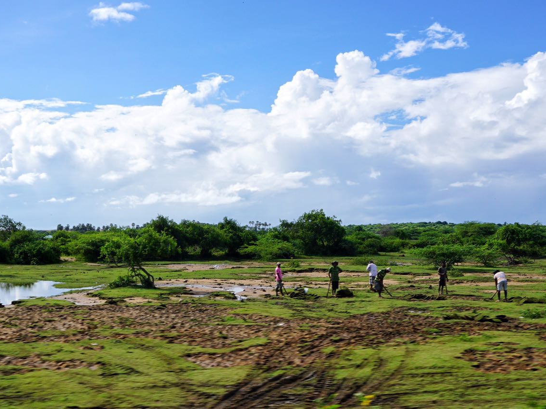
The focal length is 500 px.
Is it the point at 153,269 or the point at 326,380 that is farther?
the point at 153,269

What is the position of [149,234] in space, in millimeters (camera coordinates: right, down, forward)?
(-8080, 2004, 32413)

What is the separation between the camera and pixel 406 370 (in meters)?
9.94

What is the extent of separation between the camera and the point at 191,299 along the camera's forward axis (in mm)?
23147

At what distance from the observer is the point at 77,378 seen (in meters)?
9.67

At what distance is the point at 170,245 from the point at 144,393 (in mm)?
29757

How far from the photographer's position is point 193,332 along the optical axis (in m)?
14.7

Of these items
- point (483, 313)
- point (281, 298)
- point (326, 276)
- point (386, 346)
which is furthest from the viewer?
point (326, 276)

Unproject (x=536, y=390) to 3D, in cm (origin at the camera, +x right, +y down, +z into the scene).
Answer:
(437, 310, 831)

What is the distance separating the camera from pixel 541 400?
7805 mm

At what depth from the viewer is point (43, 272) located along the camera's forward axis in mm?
42828

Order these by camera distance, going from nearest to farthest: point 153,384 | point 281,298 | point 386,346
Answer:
point 153,384 < point 386,346 < point 281,298

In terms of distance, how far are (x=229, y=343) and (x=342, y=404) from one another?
5486 millimetres

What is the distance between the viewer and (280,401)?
841 centimetres

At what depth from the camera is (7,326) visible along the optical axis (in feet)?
51.5

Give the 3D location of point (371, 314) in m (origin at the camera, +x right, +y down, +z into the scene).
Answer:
(3.58, 4.00, 18.06)

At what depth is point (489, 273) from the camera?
39.3 m

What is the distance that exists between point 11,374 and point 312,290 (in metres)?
19.1

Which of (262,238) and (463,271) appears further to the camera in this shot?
(262,238)

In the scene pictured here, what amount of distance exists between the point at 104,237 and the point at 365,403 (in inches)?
2267

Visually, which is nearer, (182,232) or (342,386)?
(342,386)

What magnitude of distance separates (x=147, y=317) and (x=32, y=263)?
4318 centimetres

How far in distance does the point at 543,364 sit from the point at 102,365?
912cm
